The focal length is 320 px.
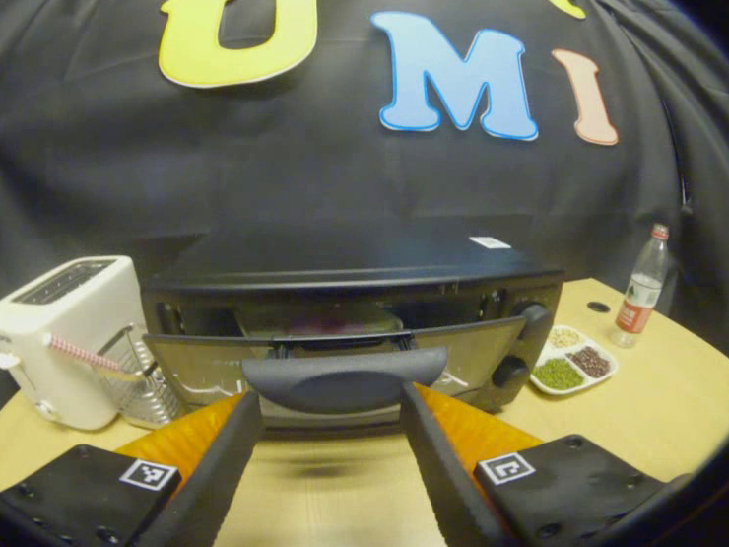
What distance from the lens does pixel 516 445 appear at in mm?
85

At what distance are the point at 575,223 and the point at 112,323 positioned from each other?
97.2 centimetres

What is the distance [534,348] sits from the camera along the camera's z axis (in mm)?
262

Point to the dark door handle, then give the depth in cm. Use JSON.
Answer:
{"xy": [344, 380], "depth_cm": 15.9}

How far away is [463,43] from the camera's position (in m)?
0.49

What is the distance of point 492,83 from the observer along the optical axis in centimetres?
53.1

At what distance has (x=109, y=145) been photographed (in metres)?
0.41

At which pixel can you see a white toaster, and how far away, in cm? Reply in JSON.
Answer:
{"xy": [70, 336], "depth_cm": 22.0}

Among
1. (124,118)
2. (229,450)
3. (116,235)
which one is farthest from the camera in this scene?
(116,235)

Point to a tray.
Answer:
(321, 321)

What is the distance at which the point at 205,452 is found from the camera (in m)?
0.08

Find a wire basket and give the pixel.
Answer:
(139, 380)

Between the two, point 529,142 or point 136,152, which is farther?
point 529,142

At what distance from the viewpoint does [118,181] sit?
1.471 ft

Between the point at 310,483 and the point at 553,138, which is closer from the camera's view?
the point at 310,483

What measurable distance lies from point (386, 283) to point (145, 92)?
1.968 feet

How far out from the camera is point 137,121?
41.1 cm

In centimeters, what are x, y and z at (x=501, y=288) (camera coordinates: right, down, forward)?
(11.3, 1.5, 24.2)

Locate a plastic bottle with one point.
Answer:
(642, 287)

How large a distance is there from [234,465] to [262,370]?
7.0 cm

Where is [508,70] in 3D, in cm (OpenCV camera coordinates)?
(35.7, -51.0, 52.6)

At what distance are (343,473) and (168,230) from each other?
0.55 m
